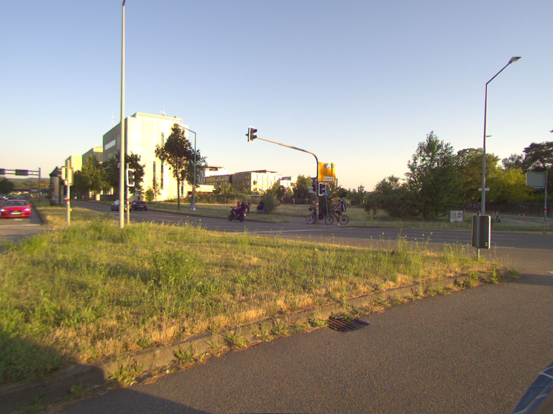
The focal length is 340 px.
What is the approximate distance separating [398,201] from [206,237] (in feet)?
76.1

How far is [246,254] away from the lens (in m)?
8.23

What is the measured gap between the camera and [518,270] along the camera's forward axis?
7555mm

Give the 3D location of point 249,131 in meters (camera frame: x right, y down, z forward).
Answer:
(-1.72, -4.59, 21.62)

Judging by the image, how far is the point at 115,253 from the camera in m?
8.02

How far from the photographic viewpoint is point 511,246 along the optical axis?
41.9 ft

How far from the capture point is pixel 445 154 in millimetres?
30460

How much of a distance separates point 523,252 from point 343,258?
23.8 ft

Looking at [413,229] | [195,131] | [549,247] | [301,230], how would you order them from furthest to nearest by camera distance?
[195,131] → [413,229] → [301,230] → [549,247]

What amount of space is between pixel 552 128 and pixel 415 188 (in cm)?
4394

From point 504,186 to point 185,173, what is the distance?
6002cm

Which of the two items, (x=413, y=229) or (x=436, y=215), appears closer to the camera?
(x=413, y=229)

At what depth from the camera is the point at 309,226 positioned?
22.6m

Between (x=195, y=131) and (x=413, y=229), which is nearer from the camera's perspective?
(x=413, y=229)

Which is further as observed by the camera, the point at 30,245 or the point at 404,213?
the point at 404,213

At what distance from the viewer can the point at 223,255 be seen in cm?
822

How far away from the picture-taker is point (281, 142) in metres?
23.7

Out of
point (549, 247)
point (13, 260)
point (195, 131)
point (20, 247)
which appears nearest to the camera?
point (13, 260)

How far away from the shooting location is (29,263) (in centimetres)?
663

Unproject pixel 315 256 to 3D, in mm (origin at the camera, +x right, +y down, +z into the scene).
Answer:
(914, 1096, 7982)

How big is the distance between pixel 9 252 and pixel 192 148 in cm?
3817

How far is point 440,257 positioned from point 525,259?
3.17 metres

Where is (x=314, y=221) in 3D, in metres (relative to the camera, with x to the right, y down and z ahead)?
(3.03, 1.11, 27.62)
